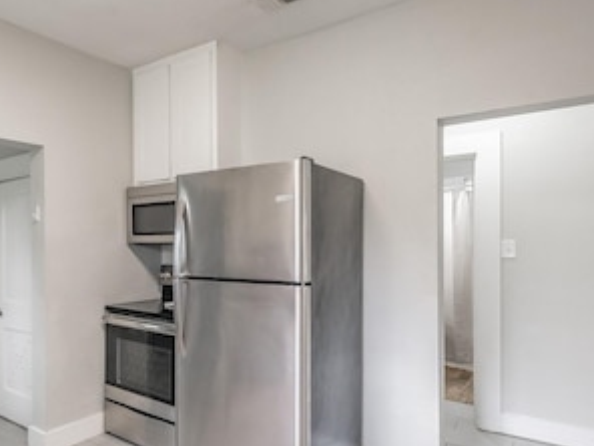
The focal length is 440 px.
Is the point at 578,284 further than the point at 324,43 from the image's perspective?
Yes

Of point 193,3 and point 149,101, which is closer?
point 193,3

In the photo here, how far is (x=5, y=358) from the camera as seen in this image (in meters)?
2.88

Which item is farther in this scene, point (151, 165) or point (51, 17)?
point (151, 165)

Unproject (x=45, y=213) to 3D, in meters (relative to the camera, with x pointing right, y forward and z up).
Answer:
(-1.60, 2.43, 0.06)

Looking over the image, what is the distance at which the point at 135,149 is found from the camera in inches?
121

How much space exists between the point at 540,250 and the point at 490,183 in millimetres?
536

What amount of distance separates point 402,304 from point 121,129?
2.18 meters

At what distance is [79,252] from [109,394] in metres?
1.02

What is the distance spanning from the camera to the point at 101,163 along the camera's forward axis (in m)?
2.84

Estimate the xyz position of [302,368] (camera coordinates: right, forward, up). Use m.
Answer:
(-0.02, 2.01, -0.65)

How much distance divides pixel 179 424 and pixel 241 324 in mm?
721

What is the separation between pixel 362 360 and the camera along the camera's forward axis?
8.84 ft

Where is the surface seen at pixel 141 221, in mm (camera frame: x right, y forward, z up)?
(-1162, 2985, 7)

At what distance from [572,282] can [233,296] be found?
237 cm

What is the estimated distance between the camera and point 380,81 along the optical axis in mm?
2726

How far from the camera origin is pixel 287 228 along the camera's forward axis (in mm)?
2043

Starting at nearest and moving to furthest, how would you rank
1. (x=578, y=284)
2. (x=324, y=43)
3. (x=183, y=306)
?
(x=183, y=306), (x=324, y=43), (x=578, y=284)

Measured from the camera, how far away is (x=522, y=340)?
352 cm

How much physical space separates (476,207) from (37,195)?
3.09 m

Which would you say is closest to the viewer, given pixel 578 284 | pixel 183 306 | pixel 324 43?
pixel 183 306

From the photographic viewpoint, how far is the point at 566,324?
343cm

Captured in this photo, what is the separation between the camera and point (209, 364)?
2.17 meters
